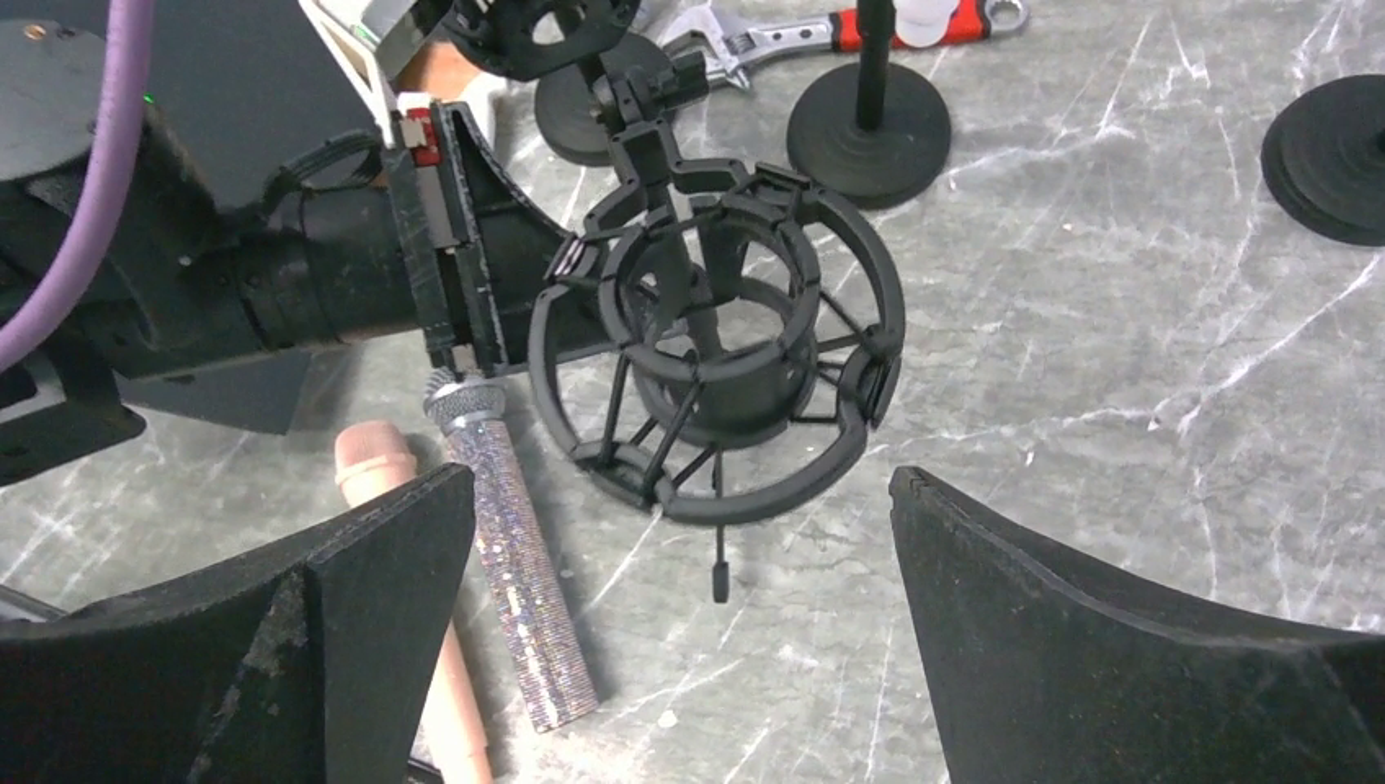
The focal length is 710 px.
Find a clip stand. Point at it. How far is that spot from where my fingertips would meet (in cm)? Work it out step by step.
Where the fingertips would meet: pixel (677, 478), depth ≈ 14.9 cm
Clip stand: pixel (872, 154), depth ≈ 46.6 cm
Forward = object depth - fingertip depth = 46.6 - 14.9 = 31.7 cm
Right of the fingertips ≈ 11.6 cm
Down from the fingertips ≈ -17.3 cm
Distance = √(forward² + right² + down²) = √(31.7² + 11.6² + (-17.3)²) = 37.9 cm
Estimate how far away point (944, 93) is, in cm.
49.0
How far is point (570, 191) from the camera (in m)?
0.518
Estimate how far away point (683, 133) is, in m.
0.516
